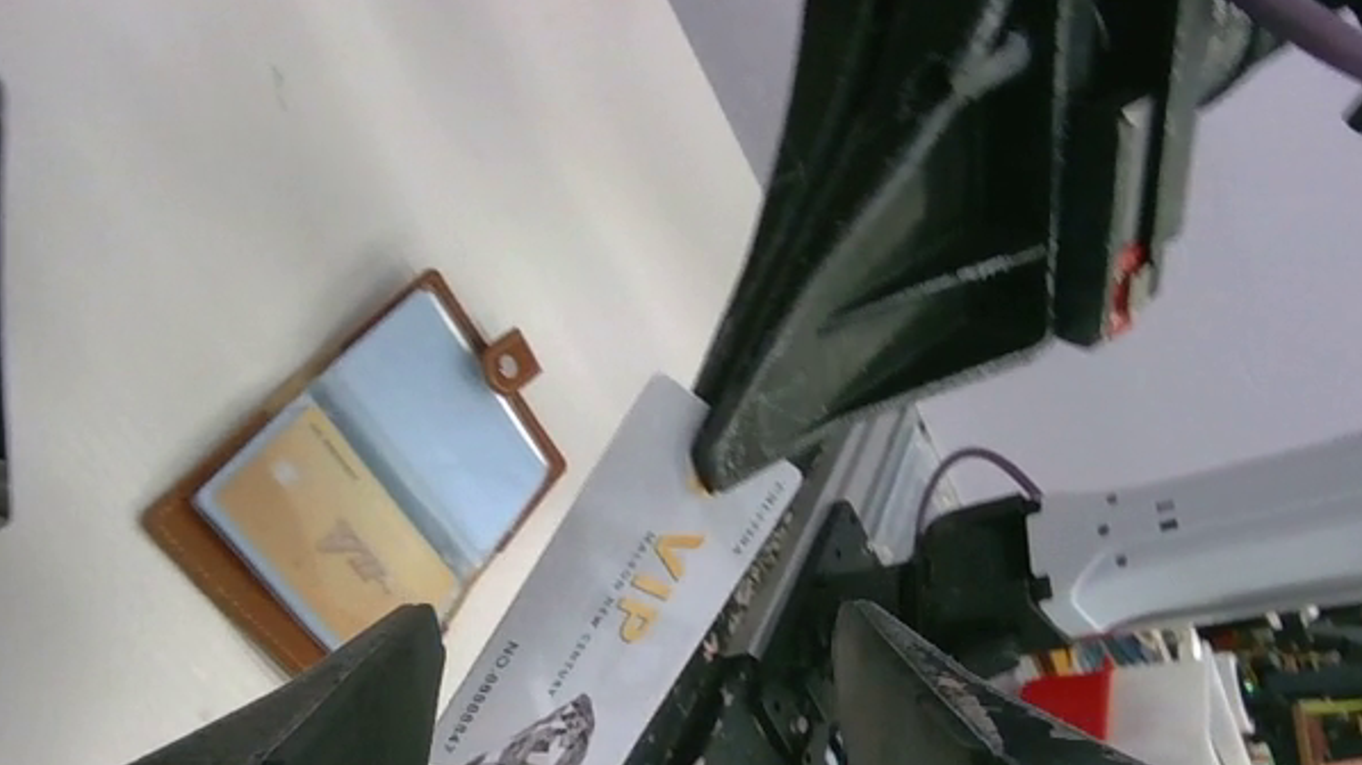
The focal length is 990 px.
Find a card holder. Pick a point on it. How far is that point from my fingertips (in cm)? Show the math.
Where the fingertips would meet: at (633, 611), depth ≈ 14.9 cm
Card holder: at (345, 513), depth ≈ 33.8 cm
Forward = object depth − fingertip depth = 33.8 − 14.9 = 18.9 cm
Right of the fingertips ≈ -10.2 cm
Down from the fingertips ≈ -1.0 cm
Total distance = √(forward² + right² + down²) = √(18.9² + (-10.2)² + (-1.0)²) = 21.5 cm
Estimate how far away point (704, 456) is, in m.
0.190
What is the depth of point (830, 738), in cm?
55.2
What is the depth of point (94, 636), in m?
0.272
